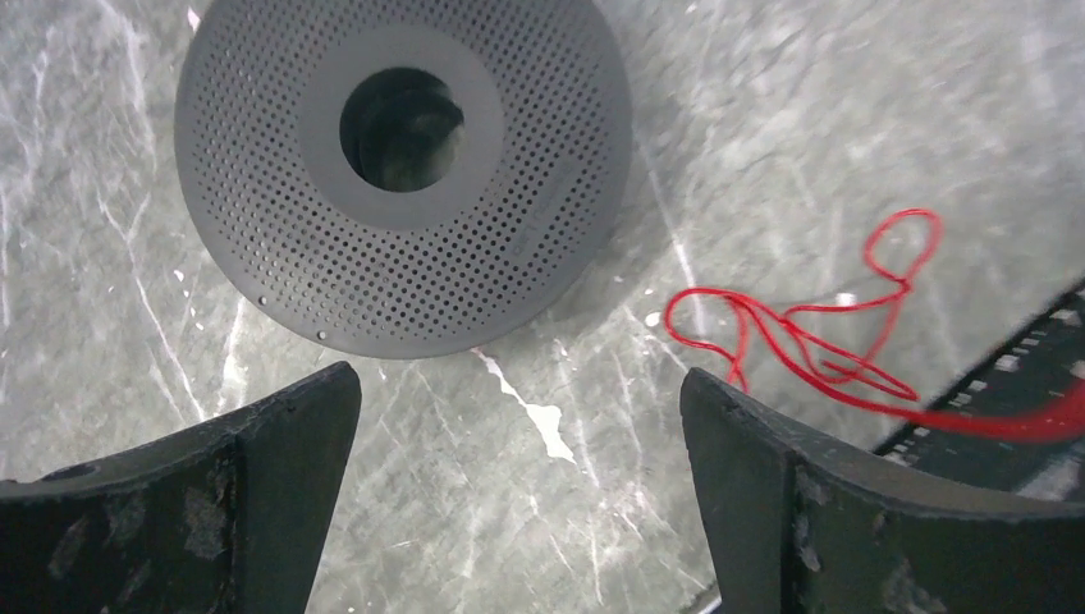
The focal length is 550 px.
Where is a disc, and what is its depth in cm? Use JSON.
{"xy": [404, 133], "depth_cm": 30.3}
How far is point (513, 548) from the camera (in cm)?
30.7
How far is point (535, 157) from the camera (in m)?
0.237
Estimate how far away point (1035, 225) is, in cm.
30.1
